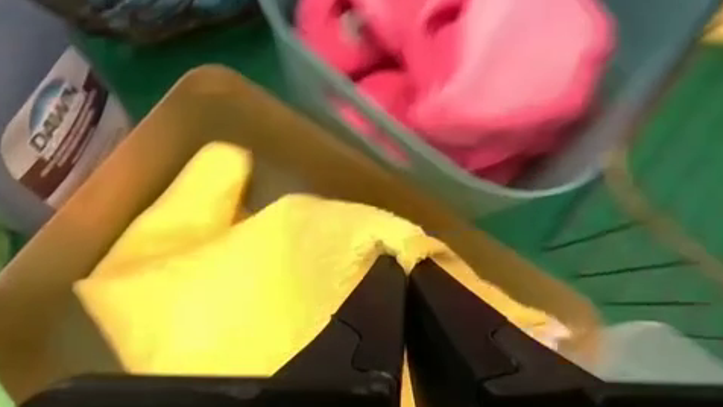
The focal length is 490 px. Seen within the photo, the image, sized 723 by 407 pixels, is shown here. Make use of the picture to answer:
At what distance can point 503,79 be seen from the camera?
9.63 inches

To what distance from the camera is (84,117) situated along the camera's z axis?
9.00 inches

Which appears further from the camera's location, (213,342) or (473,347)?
(213,342)

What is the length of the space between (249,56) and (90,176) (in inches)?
5.93

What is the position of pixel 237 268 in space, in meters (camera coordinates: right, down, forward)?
(-0.065, 0.034, 0.258)

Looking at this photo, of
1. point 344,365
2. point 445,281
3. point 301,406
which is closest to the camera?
point 301,406

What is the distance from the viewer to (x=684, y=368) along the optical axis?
267mm

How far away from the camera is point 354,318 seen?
0.245ft

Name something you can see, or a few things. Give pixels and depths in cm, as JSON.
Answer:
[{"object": "yellow towel", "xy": [251, 280], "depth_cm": 25.4}]

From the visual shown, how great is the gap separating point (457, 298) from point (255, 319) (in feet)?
0.606

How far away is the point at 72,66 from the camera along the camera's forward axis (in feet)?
0.699

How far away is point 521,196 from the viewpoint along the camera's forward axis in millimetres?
206

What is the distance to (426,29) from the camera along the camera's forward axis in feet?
0.885

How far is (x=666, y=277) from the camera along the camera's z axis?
343mm

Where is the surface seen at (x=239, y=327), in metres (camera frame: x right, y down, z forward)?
(-0.062, 0.063, 0.249)

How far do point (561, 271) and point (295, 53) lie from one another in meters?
0.222

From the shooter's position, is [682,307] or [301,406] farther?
[682,307]

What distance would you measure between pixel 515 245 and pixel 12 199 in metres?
0.284
